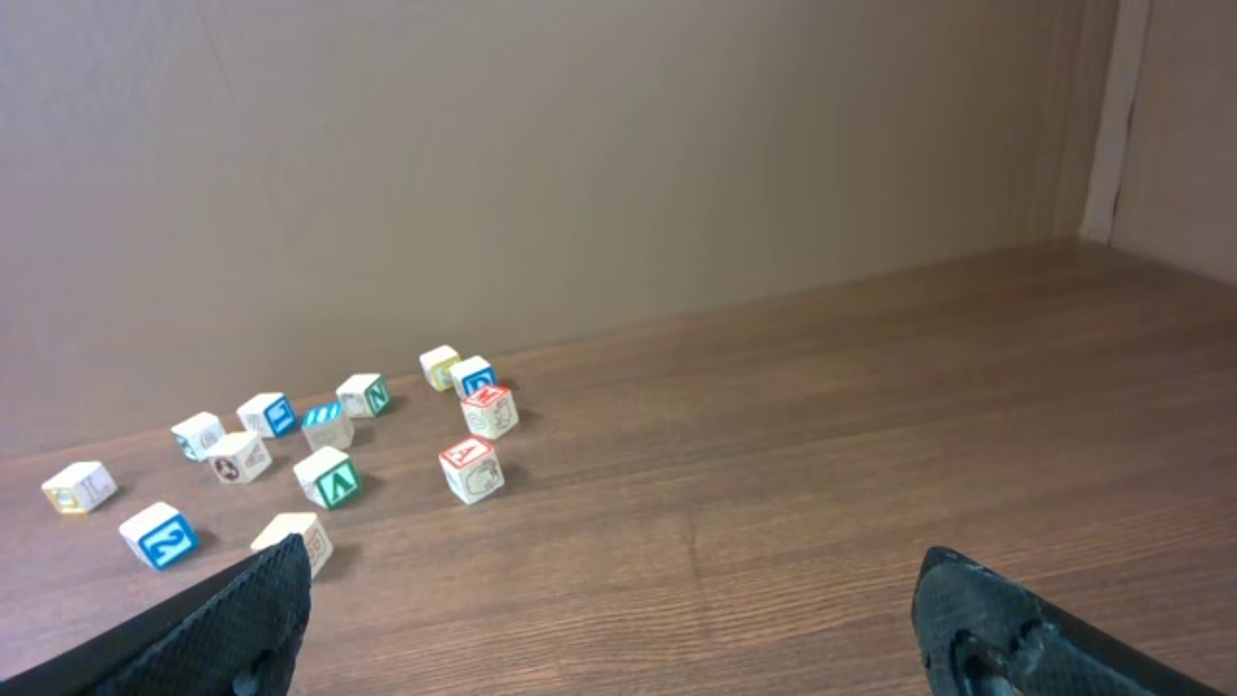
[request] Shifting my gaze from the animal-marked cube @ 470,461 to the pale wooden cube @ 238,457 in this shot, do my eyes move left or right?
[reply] Left
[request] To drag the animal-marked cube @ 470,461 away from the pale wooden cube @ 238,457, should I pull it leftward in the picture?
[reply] No
